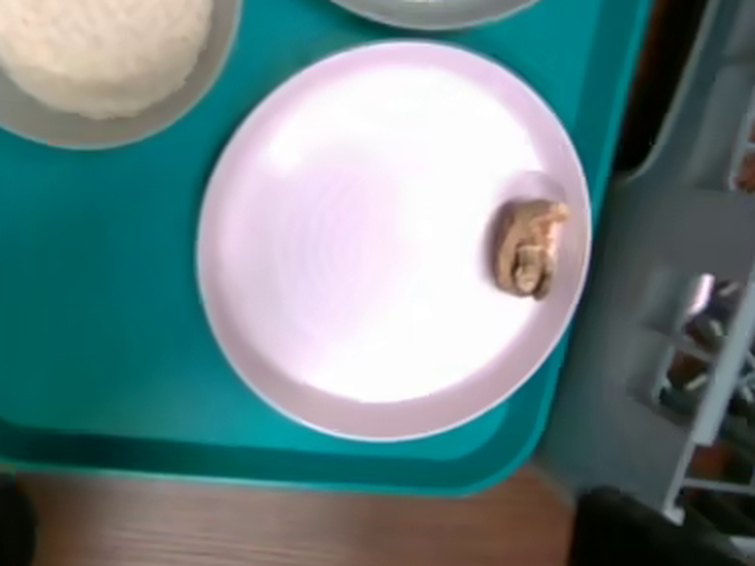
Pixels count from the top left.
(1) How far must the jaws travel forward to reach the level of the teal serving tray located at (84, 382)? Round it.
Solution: Measured along the approach axis, the fingertips are short of the teal serving tray located at (84, 382) by 19 centimeters.
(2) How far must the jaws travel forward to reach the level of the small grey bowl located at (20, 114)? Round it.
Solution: Measured along the approach axis, the fingertips are short of the small grey bowl located at (20, 114) by 18 centimeters.
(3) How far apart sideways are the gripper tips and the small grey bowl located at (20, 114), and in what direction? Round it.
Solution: The left/right displacement of the small grey bowl located at (20, 114) relative to the tool tip is 11 centimeters to the left.
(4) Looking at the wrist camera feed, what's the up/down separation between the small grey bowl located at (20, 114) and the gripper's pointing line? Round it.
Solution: In the tool frame, the up-or-down offset from the tool line to the small grey bowl located at (20, 114) is 2 centimeters up.
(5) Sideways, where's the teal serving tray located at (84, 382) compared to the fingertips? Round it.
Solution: The lateral move that lines the hand up with the teal serving tray located at (84, 382) is 11 centimeters to the left.
